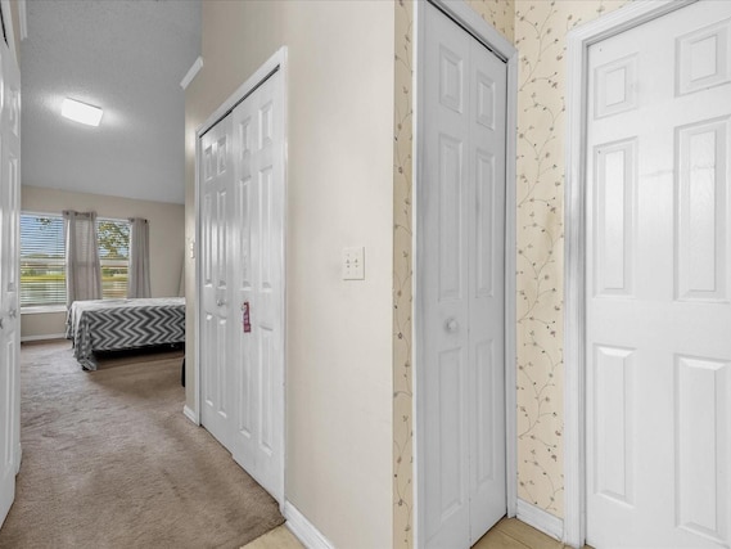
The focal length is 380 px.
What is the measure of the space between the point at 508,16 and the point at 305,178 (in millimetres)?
1163

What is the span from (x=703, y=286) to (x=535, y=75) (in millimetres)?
1063

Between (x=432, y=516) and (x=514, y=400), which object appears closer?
(x=432, y=516)

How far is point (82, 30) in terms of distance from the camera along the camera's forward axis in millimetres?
2983

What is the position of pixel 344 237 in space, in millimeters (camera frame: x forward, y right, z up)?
(1352, -73, 134)

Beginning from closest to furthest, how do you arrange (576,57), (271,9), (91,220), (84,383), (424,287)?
(424,287) < (576,57) < (271,9) < (84,383) < (91,220)

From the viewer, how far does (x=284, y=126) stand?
5.53ft

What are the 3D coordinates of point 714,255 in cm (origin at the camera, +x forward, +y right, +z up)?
(124, 117, 6)

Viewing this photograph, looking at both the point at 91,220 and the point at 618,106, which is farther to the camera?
the point at 91,220

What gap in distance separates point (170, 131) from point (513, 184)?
15.2ft

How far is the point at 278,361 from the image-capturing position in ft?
5.72

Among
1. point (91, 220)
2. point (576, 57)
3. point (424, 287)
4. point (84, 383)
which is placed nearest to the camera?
point (424, 287)

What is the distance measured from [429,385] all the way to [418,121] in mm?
885

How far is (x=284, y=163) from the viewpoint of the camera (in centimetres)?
168

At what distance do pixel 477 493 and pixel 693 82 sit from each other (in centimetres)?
170

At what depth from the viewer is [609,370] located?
1472 mm

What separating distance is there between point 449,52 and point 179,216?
7.14m

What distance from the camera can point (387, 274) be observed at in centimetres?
119

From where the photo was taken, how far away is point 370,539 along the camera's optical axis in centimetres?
125

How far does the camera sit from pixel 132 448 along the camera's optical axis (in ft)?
7.65

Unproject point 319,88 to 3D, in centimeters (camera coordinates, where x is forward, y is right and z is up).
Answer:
(147, -18, 73)

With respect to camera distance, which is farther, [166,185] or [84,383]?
[166,185]

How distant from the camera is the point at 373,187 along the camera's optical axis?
1.24 meters
